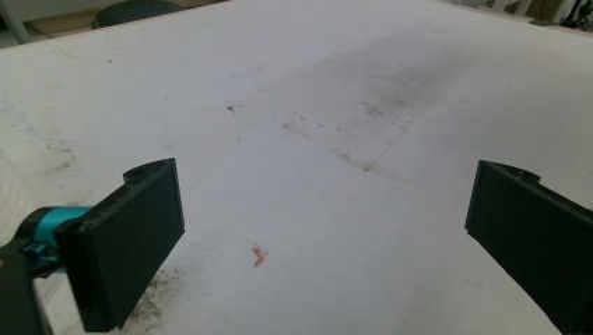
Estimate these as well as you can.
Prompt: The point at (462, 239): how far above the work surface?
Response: about 0.0cm

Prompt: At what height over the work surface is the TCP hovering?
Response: about 5.2cm

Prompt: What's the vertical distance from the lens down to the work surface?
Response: about 13.3cm

